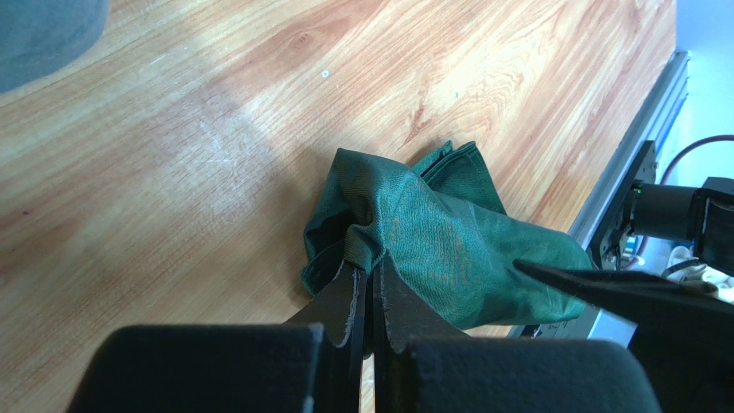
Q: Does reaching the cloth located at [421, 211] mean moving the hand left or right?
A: right
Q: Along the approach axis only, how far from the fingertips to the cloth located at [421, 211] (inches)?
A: 0.9
